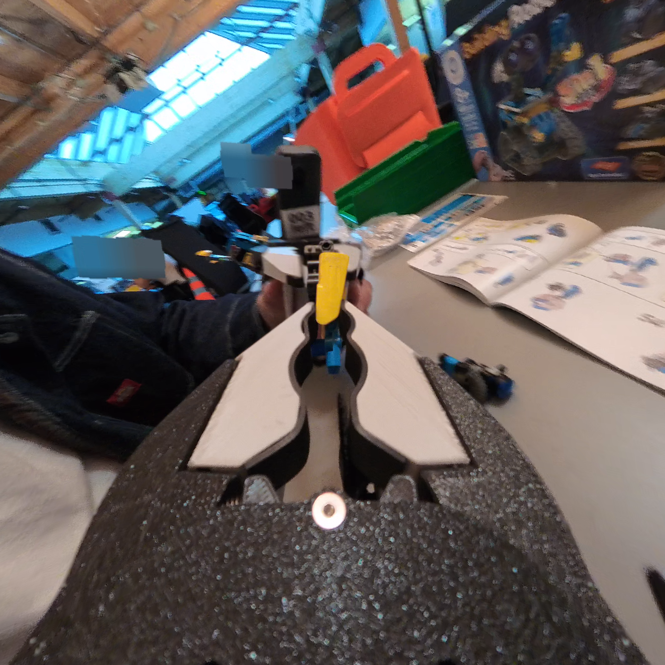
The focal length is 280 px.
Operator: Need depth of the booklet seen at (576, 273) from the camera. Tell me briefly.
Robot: About 23.9 centimetres.
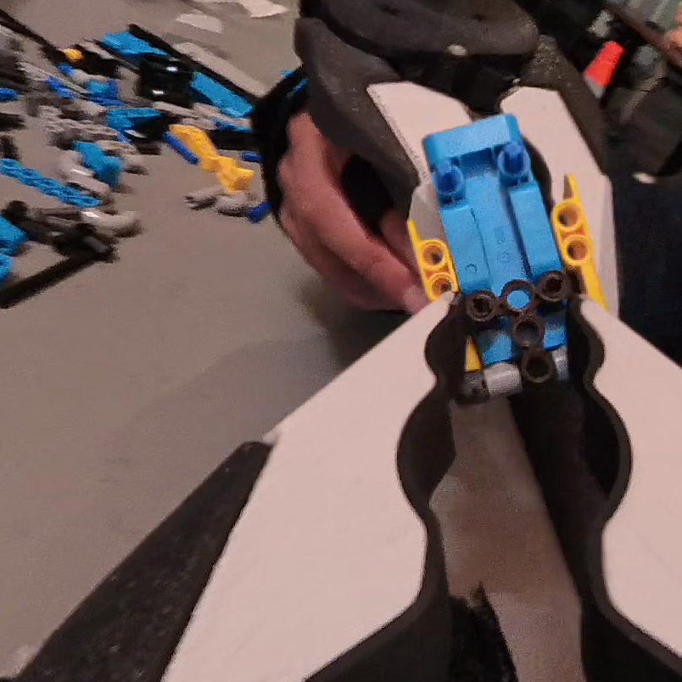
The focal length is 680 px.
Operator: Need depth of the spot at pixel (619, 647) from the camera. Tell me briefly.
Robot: About 6.5 centimetres.
